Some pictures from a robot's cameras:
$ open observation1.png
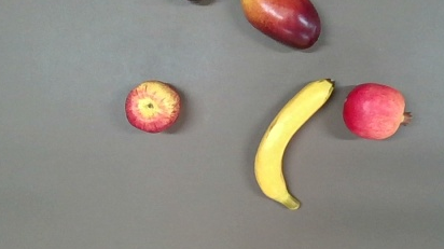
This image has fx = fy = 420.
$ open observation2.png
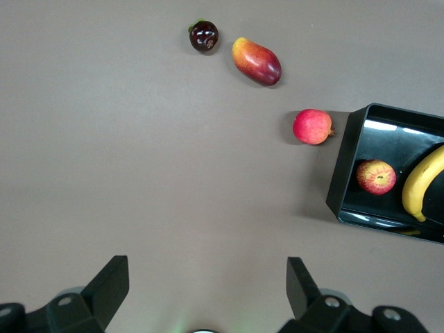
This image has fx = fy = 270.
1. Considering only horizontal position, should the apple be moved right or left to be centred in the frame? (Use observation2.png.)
left
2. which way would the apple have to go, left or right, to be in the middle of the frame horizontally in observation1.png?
right
